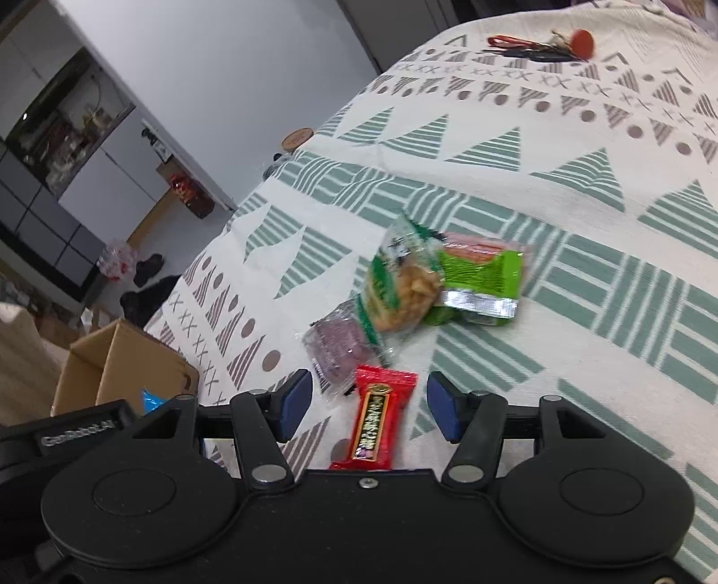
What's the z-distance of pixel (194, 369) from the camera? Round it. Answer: approx. 27 centimetres
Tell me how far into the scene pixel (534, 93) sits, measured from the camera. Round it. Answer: approx. 26 centimetres
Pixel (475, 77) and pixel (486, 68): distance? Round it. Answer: approx. 3 centimetres
